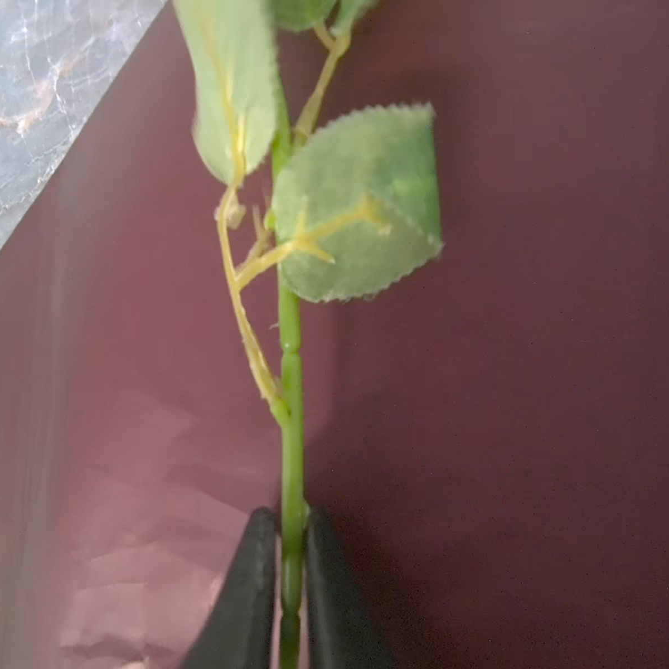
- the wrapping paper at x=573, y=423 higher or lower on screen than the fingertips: higher
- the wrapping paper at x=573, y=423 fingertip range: 7 centimetres
